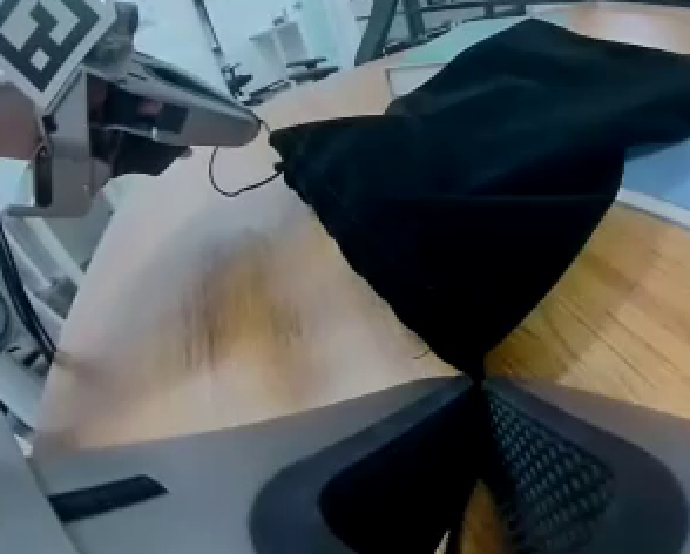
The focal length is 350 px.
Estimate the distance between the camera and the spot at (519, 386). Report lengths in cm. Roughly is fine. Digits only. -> 9
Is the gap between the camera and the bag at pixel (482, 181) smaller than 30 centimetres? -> yes
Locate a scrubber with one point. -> scrubber not visible
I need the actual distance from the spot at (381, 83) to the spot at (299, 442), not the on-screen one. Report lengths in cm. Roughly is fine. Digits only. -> 46
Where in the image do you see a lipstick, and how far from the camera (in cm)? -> no lipstick in this image
